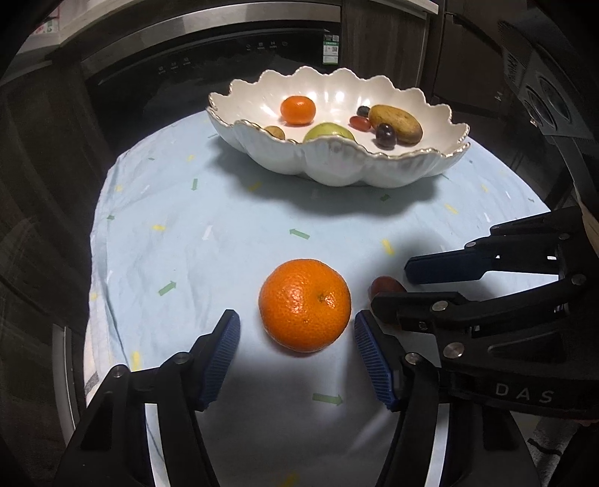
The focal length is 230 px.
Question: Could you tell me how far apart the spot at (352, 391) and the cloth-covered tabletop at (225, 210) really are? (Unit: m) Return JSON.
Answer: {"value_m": 0.159}

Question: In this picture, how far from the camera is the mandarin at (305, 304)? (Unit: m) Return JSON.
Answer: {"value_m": 0.097}

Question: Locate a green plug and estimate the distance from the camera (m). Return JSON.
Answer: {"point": null, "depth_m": null}

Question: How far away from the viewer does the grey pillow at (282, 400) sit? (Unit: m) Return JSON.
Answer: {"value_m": null}

